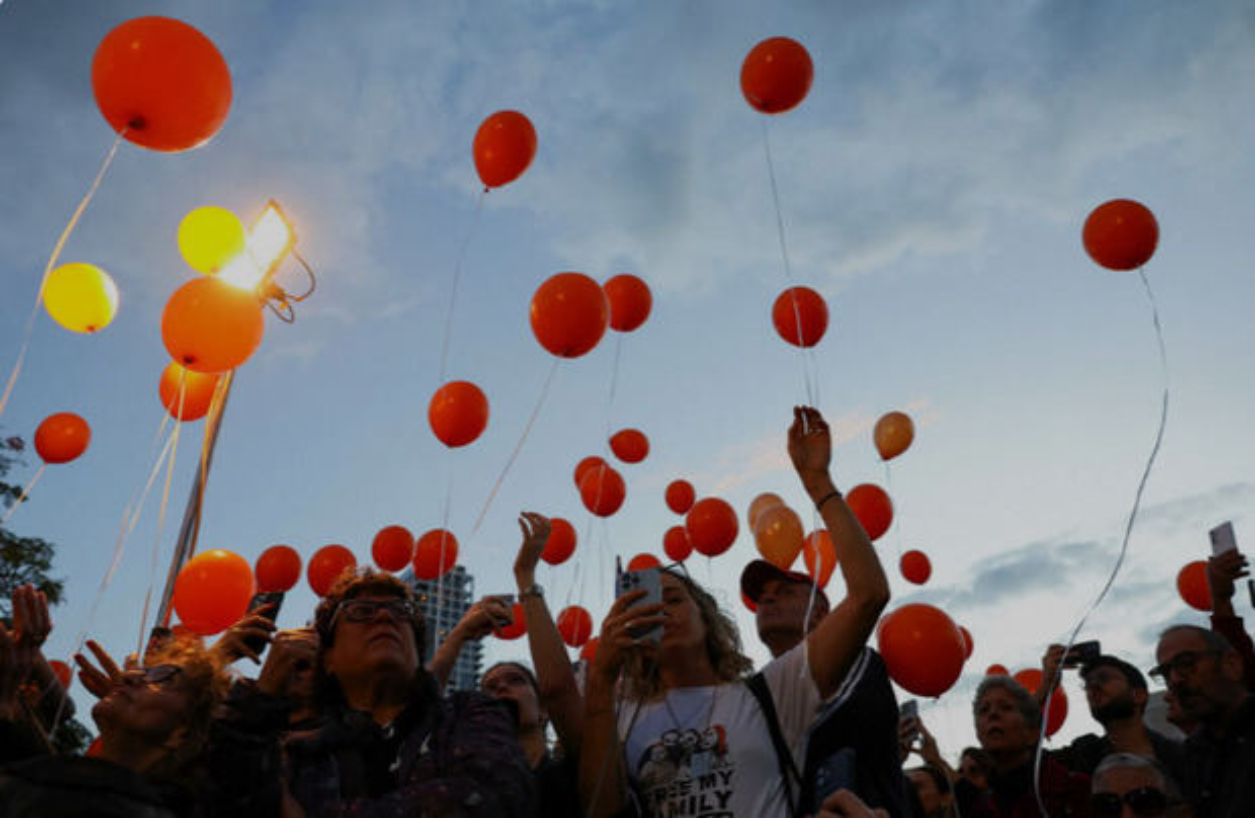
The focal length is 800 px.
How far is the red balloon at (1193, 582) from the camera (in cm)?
575.0
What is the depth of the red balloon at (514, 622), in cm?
613.1
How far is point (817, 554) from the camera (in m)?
5.389
